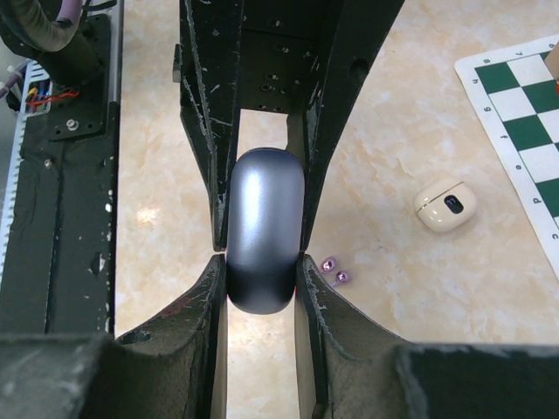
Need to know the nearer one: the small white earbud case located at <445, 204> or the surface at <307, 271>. The nearer one is the surface at <307, 271>.
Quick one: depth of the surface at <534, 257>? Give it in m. Depth: 0.341 m.
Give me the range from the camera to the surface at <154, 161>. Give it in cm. Close to 42.7 cm.
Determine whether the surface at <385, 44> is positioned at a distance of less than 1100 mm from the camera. Yes
